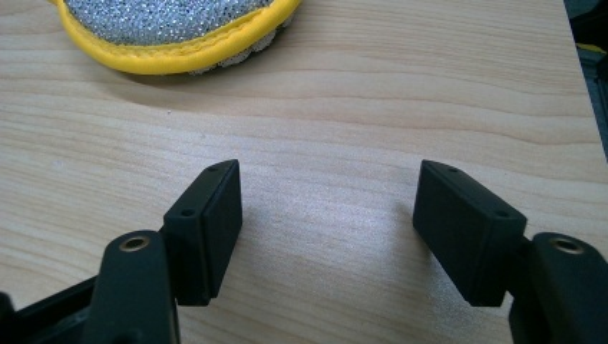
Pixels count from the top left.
1. Estimate depth: point (x=575, y=166). (in cm) A rough figure will do.
12
2. Estimate depth: point (x=174, y=76). (in cm) A rough figure will do.
14
3. Estimate depth: point (x=188, y=327). (in cm) A rough figure will do.
9
4. Estimate depth: point (x=514, y=27). (in cm) A rough figure will do.
16
